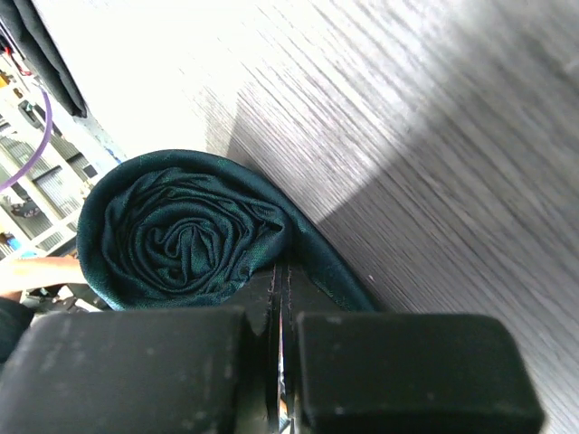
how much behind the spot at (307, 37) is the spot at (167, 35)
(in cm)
4.2
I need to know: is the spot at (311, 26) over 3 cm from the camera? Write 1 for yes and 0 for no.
1
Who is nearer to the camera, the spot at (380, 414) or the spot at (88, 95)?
spot at (380, 414)
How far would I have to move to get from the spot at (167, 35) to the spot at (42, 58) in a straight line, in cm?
22.4
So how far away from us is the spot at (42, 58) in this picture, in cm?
26.3
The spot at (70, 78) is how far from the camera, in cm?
28.1
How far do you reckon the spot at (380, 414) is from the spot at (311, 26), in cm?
6.1
